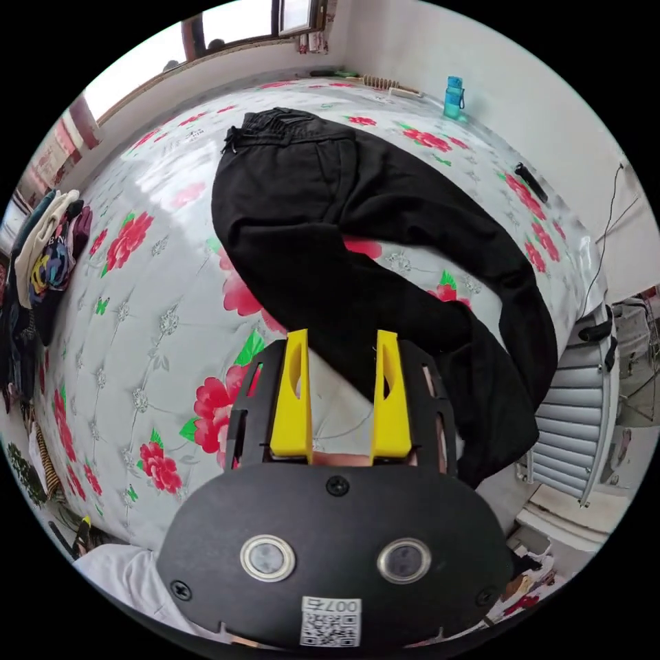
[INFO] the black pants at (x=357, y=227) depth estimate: 16.8 centimeters.
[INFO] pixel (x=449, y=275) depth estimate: 16.1 centimeters.
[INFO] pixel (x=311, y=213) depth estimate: 17.4 centimeters.
